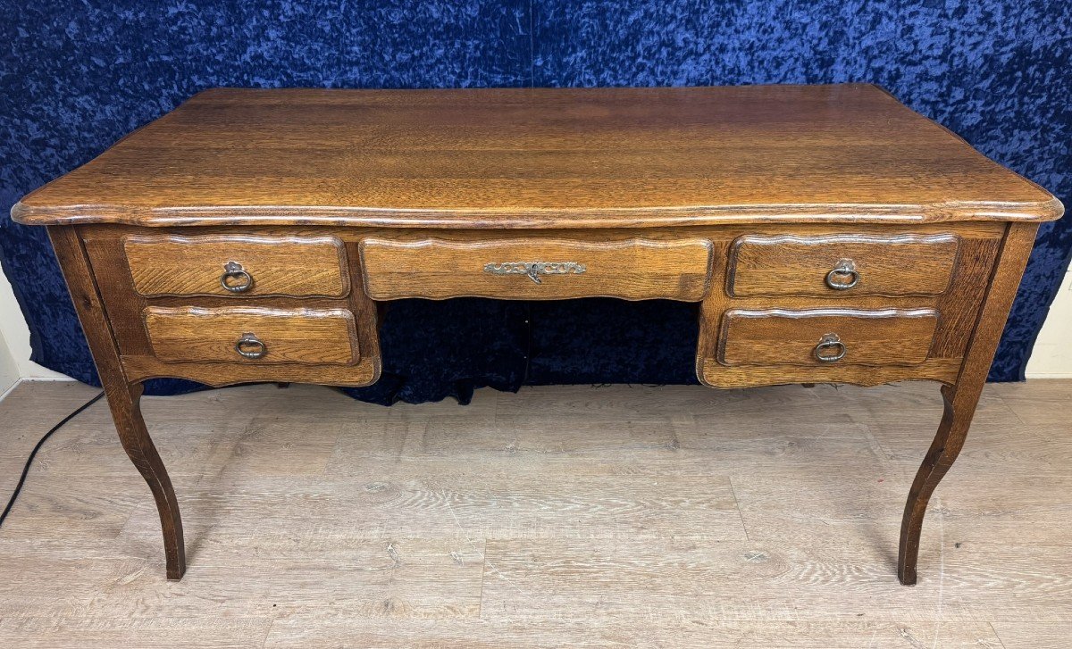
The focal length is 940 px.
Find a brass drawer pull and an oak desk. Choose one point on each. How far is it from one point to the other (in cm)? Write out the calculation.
Brass drawer pull: pixel (535, 269), depth ≈ 142.9 cm
Oak desk: pixel (545, 220), depth ≈ 135.4 cm
Gap in the image plane ≈ 6.8 cm
Depth gap = 142.9 - 135.4 = 7.5 cm
Straight-line distance = √(gap in the image plane² + depth gap²) = √(6.8² + 7.5²) = 10.1 cm
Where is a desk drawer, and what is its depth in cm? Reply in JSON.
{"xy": [535, 270], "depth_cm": 143.0}
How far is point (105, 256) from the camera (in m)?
1.434
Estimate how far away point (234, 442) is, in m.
2.126
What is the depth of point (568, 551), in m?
1.825
